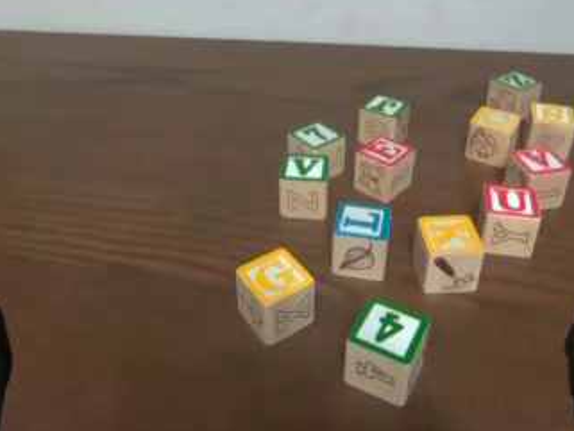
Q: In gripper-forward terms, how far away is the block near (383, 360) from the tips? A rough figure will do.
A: 11 cm
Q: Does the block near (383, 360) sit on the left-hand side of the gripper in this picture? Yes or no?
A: no
